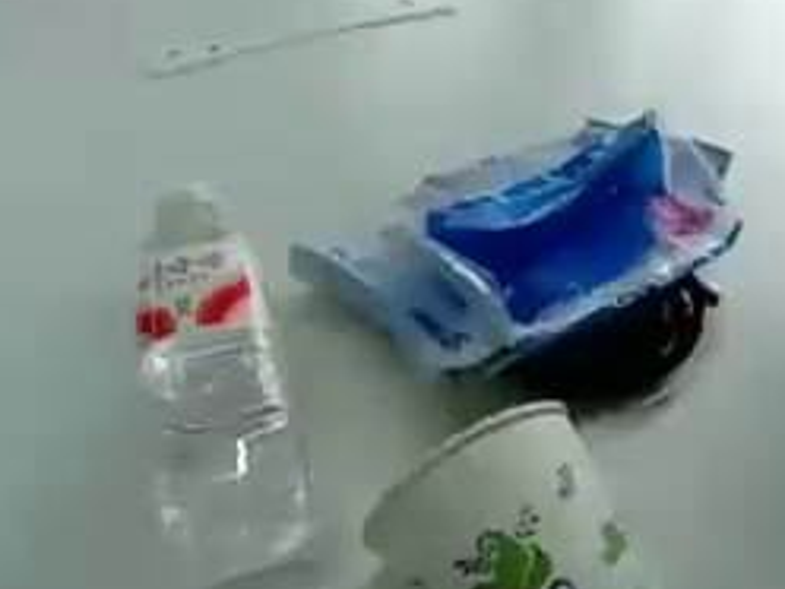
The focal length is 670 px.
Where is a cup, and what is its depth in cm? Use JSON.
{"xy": [504, 539], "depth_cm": 16.7}
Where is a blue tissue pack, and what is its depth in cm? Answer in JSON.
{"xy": [504, 254], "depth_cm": 25.5}
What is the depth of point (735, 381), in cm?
28.2
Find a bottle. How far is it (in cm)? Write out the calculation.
Position in the image: (232, 479)
Endpoints: (150, 396), (277, 367)
Apparent size = √((277 − 150)² + (396 − 367)²) = 130 px
Actual size ≈ 4.4 cm
Distance from the camera = focal length × actual size ÷ apparent size = 670 × 4.4 ÷ 130 = 22.7 cm
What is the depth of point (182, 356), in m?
0.211
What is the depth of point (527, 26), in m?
0.549
